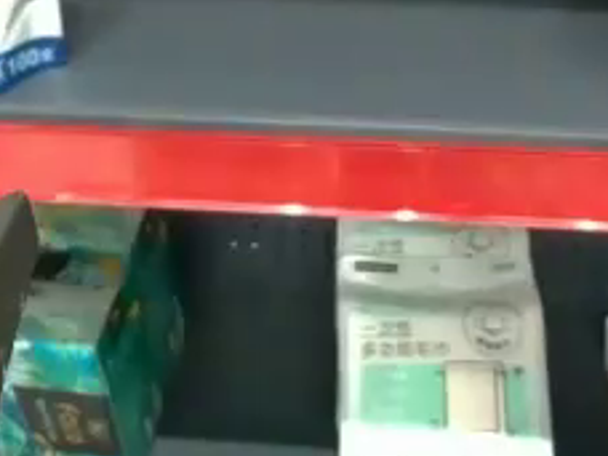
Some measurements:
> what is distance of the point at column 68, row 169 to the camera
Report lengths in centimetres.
approximately 44.0 cm
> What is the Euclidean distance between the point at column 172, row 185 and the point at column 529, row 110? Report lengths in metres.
approximately 0.183 m
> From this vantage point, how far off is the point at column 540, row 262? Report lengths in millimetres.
approximately 803 mm
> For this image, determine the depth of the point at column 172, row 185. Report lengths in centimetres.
approximately 43.9 cm
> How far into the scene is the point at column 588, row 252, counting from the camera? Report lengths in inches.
approximately 31.5 in
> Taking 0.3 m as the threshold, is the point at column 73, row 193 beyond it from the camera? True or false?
true
